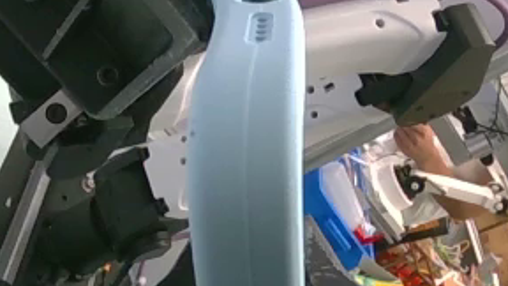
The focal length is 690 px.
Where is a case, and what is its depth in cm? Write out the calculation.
Location: (244, 150)
Endpoints: (193, 254), (302, 254)
Apparent size = 302 - 193 = 109 px
Actual size: about 1.3 cm
Depth = focal length * actual size / apparent size = 690 * 1.3 / 109 = 8.2 cm
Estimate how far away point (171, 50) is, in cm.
16.2
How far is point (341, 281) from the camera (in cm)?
10.0
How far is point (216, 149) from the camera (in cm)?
8.0
